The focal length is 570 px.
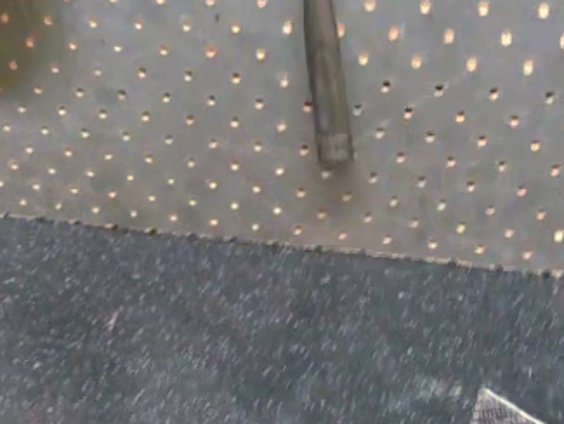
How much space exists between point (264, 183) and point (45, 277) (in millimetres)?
139

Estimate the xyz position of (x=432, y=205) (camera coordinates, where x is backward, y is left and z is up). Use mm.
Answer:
(-325, -82, 3)

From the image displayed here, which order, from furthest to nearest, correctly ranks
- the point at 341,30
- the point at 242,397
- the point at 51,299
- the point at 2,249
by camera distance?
1. the point at 2,249
2. the point at 51,299
3. the point at 341,30
4. the point at 242,397

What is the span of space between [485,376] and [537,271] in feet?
0.294

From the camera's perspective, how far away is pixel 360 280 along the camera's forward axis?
0.328m

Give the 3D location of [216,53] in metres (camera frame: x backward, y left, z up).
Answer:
(-0.295, 0.035, 0.082)

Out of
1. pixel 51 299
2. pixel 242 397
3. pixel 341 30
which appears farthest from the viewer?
pixel 51 299

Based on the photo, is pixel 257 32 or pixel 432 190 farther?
pixel 432 190

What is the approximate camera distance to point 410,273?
1.099 feet

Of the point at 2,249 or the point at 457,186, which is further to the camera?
the point at 2,249

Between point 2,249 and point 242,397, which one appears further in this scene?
point 2,249

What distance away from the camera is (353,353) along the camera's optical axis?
28.4 cm

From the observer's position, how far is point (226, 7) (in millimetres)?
284

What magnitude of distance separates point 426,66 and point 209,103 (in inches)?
4.42

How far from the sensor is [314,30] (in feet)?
0.884

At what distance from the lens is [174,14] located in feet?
0.945

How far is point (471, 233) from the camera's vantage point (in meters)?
0.330

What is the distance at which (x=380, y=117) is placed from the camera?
11.91 inches

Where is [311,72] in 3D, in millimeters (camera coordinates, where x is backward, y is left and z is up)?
(-281, -14, 68)

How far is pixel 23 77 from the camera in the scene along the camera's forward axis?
314 mm

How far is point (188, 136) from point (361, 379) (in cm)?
16.0

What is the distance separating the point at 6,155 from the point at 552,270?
1.088 ft
